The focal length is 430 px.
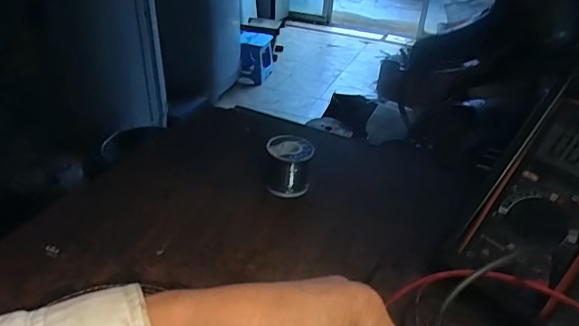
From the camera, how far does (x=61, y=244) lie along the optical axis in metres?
0.383

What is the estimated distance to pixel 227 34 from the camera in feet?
8.567

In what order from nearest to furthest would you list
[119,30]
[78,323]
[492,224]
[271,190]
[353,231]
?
[78,323], [492,224], [353,231], [271,190], [119,30]

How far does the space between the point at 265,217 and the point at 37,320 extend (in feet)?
0.908

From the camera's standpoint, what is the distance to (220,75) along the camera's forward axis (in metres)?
2.580

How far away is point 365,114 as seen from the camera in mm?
2097

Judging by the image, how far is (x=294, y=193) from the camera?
488 millimetres

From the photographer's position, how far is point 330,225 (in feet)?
1.466

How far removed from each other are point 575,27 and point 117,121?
1838mm

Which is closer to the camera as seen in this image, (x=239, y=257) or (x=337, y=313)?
(x=337, y=313)

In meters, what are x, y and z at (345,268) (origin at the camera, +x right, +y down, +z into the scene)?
(0.052, 0.098, 0.401)

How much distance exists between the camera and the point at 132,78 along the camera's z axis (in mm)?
1915

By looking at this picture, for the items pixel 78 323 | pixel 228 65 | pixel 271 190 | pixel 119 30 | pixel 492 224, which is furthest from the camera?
pixel 228 65

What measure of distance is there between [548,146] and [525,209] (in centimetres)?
5.9

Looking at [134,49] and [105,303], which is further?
[134,49]

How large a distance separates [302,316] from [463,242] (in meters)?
0.245

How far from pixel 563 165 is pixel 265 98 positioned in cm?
249.4

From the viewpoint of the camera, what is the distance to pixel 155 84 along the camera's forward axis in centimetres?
201.3

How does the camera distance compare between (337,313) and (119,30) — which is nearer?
(337,313)

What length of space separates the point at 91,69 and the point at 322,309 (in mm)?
1845

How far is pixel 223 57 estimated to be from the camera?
2.567m

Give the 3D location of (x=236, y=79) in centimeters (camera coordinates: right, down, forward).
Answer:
(-34.5, -54.4, 283.8)

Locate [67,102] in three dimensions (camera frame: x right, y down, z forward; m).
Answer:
(-0.896, -0.242, 1.748)
